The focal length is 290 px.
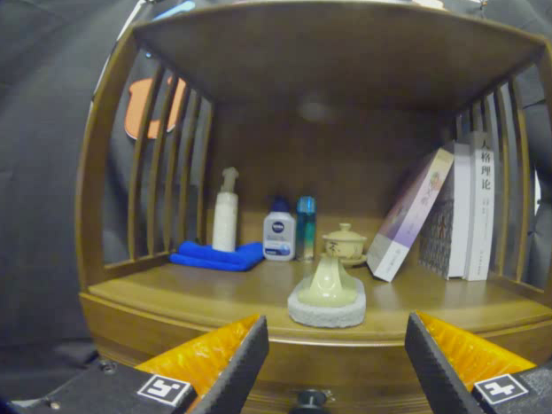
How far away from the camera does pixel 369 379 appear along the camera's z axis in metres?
0.199

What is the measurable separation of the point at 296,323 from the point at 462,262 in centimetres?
29.0

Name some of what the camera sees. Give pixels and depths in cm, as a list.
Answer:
- dark round knob (310, 410): 19.6 cm
- wooden cabinet (331, 308): 23.9 cm
- blue cloth (216, 255): 46.0 cm
- lidded cup (345, 242): 48.4 cm

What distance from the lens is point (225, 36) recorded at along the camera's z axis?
31.8 cm

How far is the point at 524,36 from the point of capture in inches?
6.93

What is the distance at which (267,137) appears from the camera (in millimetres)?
582

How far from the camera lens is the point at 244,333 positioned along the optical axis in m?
0.130

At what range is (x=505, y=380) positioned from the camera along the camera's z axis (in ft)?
0.164

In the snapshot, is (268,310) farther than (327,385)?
Yes

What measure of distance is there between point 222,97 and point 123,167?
2.269 feet

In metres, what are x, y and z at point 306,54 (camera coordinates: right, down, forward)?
(0.031, -0.253, 0.358)

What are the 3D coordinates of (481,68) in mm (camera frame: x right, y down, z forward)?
(283, -238, 286)

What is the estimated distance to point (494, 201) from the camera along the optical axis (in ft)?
1.109

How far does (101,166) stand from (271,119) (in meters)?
0.379

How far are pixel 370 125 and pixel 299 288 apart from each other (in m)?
0.414

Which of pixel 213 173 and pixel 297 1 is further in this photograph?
pixel 213 173

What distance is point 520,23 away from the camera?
570 millimetres
